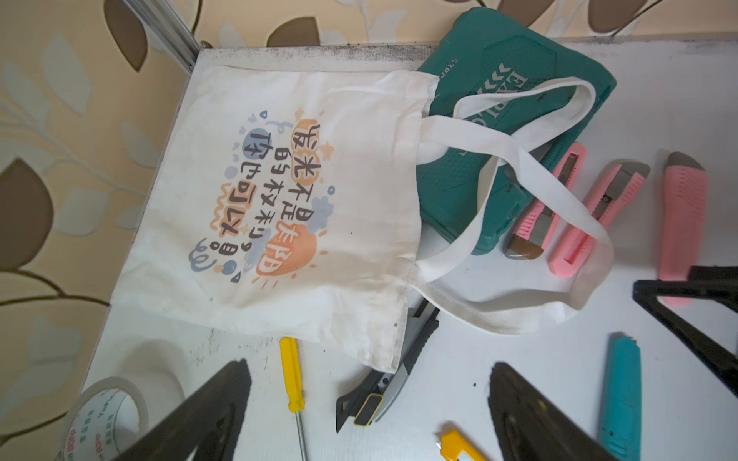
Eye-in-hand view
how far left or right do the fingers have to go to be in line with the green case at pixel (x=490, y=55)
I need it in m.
Close to 0.143 m to the right.
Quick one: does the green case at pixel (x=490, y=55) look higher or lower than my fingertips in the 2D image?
The green case at pixel (x=490, y=55) is higher in the 2D image.
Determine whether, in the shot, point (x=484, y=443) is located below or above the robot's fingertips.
Point (x=484, y=443) appears below the robot's fingertips in the shot.
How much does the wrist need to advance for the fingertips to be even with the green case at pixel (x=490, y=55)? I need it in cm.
29.1 cm more.
